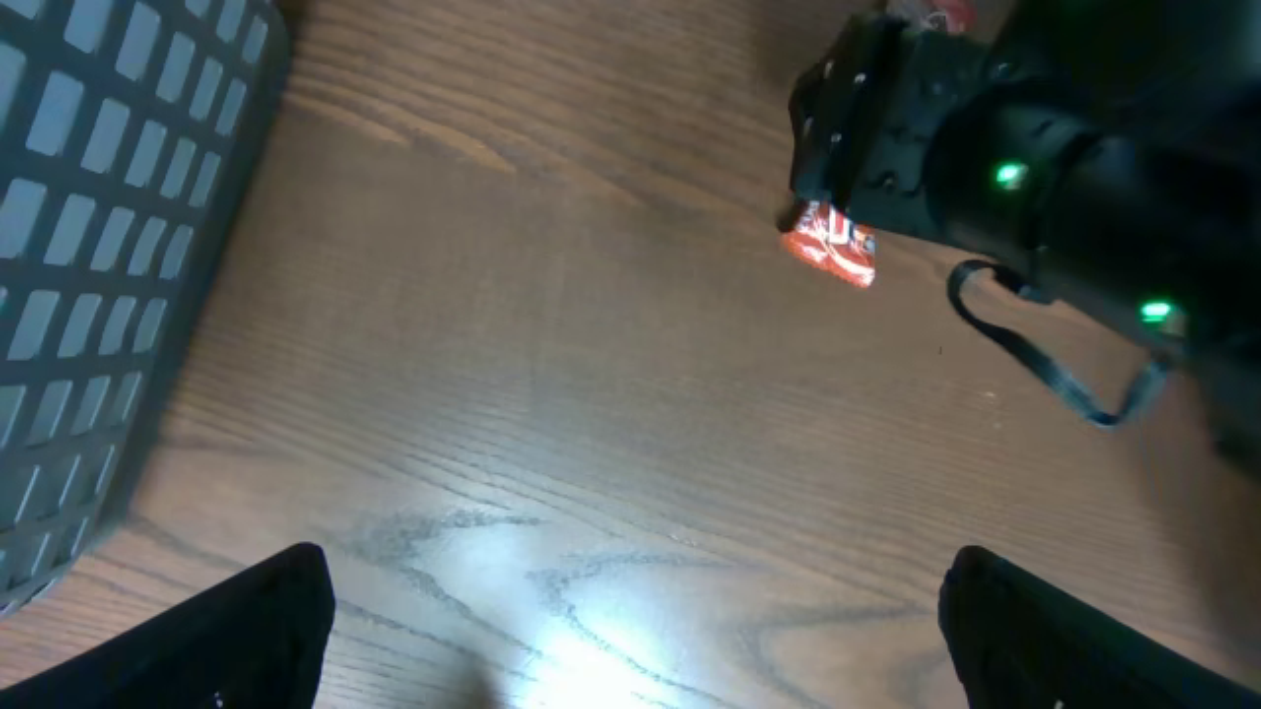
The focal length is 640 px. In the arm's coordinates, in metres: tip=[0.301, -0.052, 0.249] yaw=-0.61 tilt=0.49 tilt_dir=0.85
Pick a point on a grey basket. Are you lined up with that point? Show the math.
Grey basket: pixel (138, 79)
Where the gripper would land: (605, 428)
Error right in the image ≈ -0.177 m
Error up in the image ≈ 0.138 m
Image right, in the arm's axes = (cos(yaw), sin(yaw)) = (cos(-0.61), sin(-0.61)) = (0.820, -0.573)
Image up, in the arm's axes = (-sin(yaw), cos(yaw)) = (0.573, 0.820)
Move = error right × image right + error up × image up = -0.177 × (0.820, -0.573) + 0.138 × (0.573, 0.820) = (-0.066, 0.215) m
Goal = tip + move = (0.301, -0.052) + (-0.066, 0.215) = (0.235, 0.163) m
Distance to move = √((-0.066)² + 0.215²) = 0.225 m
Lined up (within 0.02 m)? 0.225 ≥ 0.02, so no
